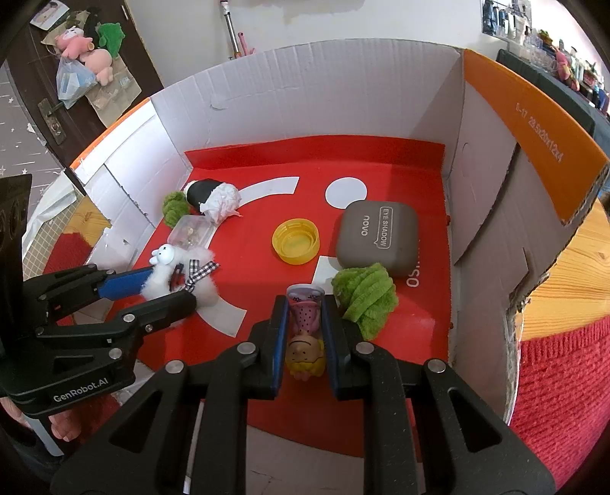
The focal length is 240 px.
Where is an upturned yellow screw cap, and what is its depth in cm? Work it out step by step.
Pixel: (296, 244)
Edges: (272, 246), (319, 237)
Span in pixels = √((319 − 272)² + (246 − 237)²) = 48 px
Actual span ≈ 3.1 cm
Depth = focal length × actual span / span in pixels = 240 × 3.1 / 48 = 15.5 cm
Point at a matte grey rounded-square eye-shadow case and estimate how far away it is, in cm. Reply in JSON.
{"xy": [378, 238], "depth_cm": 12.6}
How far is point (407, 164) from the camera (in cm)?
16.8
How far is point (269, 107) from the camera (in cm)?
16.6
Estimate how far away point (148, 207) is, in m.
0.20
